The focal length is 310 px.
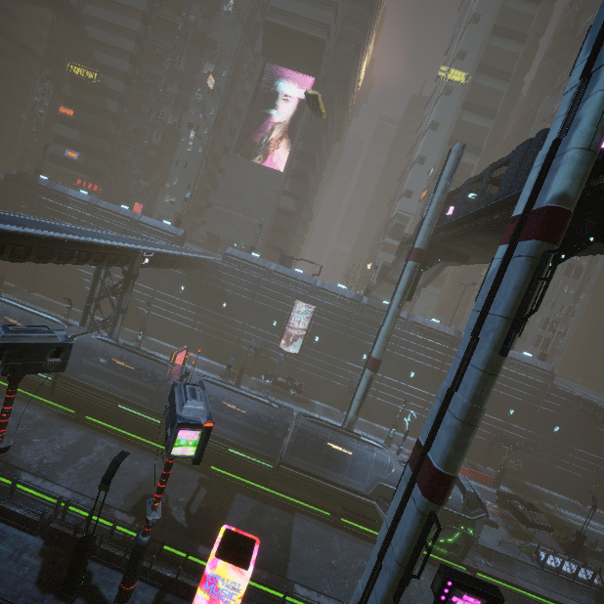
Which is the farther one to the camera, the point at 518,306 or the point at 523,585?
the point at 523,585

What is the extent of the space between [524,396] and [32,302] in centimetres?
5909

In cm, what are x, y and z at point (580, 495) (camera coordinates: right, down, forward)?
(3307, 2293, 3737)

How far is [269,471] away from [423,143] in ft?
182

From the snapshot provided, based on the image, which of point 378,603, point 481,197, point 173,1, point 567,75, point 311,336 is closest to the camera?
point 378,603

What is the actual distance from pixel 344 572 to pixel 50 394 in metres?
22.7

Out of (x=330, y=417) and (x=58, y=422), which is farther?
(x=330, y=417)

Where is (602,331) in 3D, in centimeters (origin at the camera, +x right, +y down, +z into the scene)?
(5671, 559, 5888)

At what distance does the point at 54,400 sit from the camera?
23112 millimetres

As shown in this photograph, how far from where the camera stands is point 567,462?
36954 mm

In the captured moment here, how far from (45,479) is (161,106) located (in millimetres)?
51372

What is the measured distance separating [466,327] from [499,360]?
200 centimetres

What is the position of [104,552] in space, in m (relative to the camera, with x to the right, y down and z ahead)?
(-8.49, 10.76, 13.60)

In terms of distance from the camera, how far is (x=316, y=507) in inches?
885

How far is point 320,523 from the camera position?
21.6 meters

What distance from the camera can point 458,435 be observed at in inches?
400

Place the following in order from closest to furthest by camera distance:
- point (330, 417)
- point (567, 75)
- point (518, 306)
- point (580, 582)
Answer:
point (518, 306) → point (580, 582) → point (330, 417) → point (567, 75)

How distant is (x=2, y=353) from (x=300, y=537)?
19.0m

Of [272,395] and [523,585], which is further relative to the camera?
[272,395]

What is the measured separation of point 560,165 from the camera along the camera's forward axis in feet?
31.4

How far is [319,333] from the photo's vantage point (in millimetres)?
38171

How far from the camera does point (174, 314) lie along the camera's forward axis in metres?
39.2

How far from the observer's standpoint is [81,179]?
5162 cm
